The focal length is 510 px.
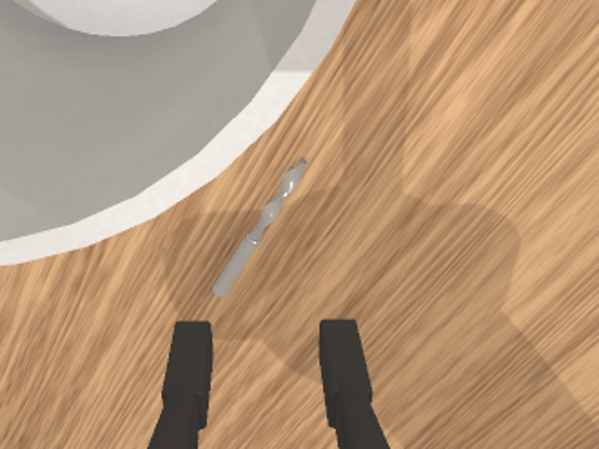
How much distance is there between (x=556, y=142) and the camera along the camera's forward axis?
0.167 metres

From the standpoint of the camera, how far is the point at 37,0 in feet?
0.402

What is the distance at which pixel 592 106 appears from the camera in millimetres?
162

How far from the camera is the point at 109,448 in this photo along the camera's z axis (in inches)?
9.01

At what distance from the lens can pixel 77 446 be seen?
0.742 feet

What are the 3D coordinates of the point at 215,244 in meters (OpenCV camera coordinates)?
(-0.029, 0.007, 0.175)

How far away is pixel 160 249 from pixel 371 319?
0.276 feet

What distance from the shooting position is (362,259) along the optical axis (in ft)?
0.607

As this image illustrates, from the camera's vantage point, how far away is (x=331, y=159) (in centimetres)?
16.2

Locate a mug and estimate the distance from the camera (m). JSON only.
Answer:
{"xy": [66, 4], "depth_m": 0.124}

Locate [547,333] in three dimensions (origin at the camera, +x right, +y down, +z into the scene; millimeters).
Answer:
(96, 42, 215)

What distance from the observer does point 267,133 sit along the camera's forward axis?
155 mm
